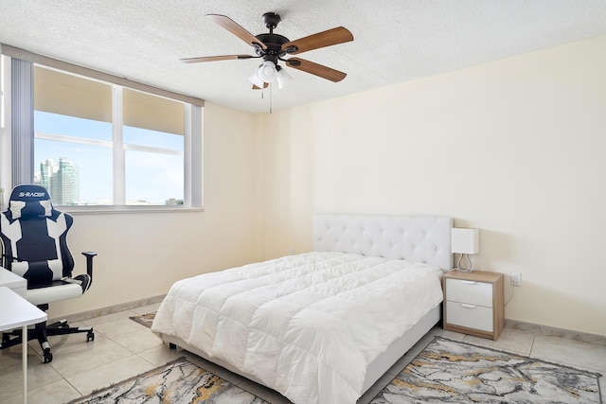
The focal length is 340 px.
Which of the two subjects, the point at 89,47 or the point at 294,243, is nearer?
the point at 89,47

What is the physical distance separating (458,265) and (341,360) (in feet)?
7.49

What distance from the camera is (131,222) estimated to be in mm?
3902

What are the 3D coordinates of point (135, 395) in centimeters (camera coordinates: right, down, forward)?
(-106, 123, 214)

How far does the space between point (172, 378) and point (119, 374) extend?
1.40 ft

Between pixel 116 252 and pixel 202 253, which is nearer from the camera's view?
pixel 116 252

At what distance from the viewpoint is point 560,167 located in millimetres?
3047

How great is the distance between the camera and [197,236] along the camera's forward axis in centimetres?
461

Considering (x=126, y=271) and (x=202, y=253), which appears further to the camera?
(x=202, y=253)

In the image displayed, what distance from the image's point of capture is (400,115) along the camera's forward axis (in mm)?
4004

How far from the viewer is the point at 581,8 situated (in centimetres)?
244

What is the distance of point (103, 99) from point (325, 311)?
3430 mm

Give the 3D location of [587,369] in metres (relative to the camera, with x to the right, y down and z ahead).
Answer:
(2.06, 1.21, 2.45)

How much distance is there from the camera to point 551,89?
309 centimetres

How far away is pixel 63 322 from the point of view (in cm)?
313

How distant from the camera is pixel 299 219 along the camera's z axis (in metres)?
5.00

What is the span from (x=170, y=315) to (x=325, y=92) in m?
3.12

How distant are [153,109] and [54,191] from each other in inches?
59.1

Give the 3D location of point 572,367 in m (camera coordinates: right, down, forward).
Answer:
(1.97, 1.21, 2.47)

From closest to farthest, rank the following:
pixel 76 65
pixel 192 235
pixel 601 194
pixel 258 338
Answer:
pixel 258 338, pixel 601 194, pixel 76 65, pixel 192 235

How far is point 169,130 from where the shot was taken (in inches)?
175

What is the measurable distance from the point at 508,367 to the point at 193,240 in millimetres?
3703

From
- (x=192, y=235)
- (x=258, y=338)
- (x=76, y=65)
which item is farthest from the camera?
(x=192, y=235)
